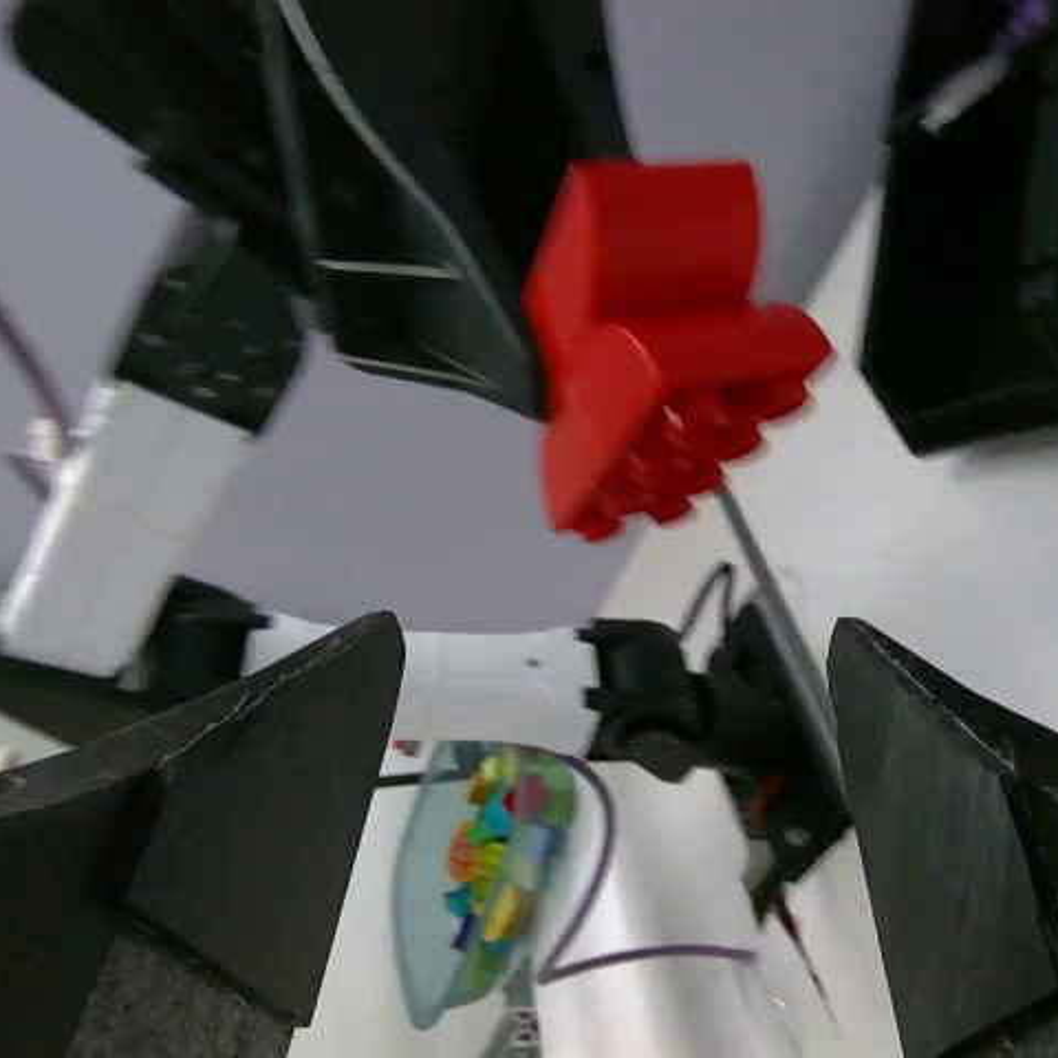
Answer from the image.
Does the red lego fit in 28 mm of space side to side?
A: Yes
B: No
B

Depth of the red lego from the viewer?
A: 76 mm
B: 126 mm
B

